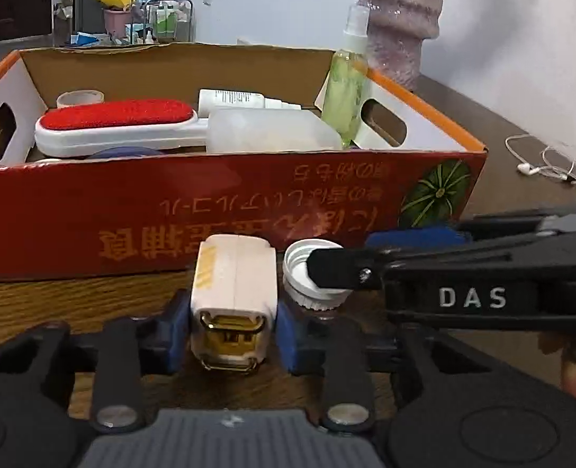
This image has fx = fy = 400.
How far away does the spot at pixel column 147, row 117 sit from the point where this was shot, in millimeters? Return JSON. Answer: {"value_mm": 271}
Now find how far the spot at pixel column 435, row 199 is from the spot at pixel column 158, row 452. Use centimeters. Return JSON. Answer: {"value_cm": 22.7}
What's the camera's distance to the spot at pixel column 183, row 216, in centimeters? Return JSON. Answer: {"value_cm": 17.7}
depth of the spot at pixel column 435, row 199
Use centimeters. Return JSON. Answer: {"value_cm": 24.0}
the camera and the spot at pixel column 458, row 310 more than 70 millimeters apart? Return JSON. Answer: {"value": true}
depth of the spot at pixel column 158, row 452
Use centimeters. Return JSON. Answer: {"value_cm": 5.1}
